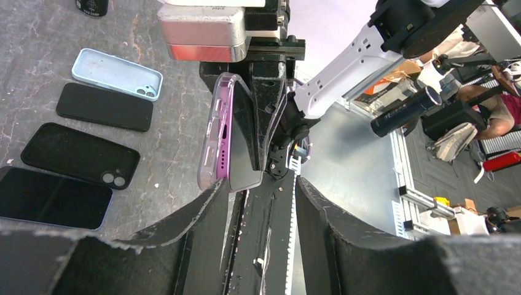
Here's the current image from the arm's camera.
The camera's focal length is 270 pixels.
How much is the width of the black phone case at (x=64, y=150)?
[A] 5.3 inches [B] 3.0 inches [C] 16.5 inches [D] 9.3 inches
B
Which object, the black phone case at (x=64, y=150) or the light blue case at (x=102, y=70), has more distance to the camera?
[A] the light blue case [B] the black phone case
A
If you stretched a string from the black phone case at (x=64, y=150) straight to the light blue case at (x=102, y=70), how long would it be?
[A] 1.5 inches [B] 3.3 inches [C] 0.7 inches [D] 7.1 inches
D
